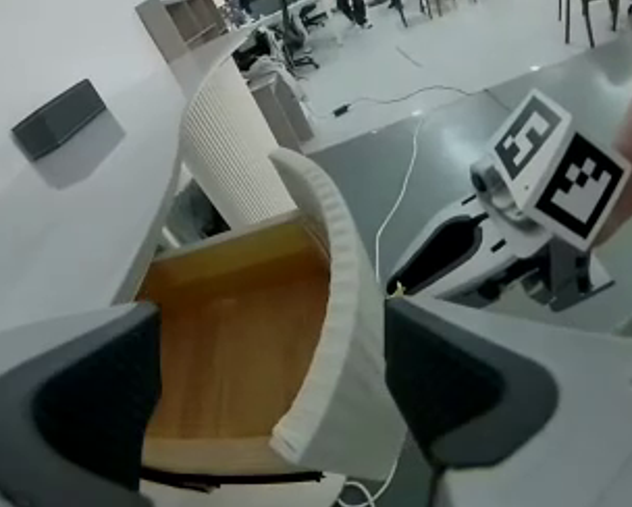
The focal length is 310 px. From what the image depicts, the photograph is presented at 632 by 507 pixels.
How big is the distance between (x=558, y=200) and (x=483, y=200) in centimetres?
7.7

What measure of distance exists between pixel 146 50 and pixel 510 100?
5.637 ft

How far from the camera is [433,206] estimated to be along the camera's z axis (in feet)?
3.57

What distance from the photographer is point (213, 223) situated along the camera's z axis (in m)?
1.10

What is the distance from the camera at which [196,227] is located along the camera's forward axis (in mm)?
1056

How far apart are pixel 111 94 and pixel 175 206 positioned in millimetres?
469

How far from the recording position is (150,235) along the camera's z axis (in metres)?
0.17

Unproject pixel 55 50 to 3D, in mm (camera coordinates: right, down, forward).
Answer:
(-784, -549, 604)

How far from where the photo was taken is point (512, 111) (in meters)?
1.19

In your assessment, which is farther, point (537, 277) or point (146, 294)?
point (146, 294)

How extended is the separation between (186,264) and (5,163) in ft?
1.90

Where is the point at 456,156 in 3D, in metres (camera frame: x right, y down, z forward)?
(0.574, -0.361, 1.178)

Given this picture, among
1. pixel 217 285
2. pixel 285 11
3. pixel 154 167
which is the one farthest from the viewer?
pixel 285 11

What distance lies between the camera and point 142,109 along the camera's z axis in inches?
16.76

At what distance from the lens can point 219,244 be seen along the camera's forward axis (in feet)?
1.19

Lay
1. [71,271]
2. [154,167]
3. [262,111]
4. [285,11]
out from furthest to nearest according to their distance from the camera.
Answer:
1. [285,11]
2. [262,111]
3. [154,167]
4. [71,271]

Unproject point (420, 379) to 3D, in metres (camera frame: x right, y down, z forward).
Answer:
(0.027, 0.033, 0.083)

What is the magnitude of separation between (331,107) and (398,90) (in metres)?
0.59

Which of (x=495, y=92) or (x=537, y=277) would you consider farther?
(x=495, y=92)

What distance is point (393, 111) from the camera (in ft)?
6.75

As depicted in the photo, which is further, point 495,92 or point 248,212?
point 495,92

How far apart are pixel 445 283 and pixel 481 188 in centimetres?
8.2

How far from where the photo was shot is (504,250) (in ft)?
0.70
